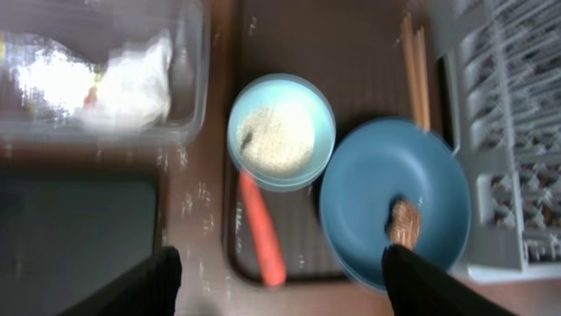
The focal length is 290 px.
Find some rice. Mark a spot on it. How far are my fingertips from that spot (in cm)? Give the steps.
Where the fingertips would meet: at (280, 259), depth ≈ 9.5 cm
Rice: at (275, 130), depth ≈ 34.4 cm
Forward = object depth − fingertip depth = 34.4 − 9.5 = 24.9 cm
Right of the fingertips ≈ -0.8 cm
Down from the fingertips ≈ -6.8 cm
Total distance = √(forward² + right² + down²) = √(24.9² + (-0.8)² + (-6.8)²) = 25.8 cm
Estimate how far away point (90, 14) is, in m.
0.327
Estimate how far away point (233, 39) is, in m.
0.363
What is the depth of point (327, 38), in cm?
39.5
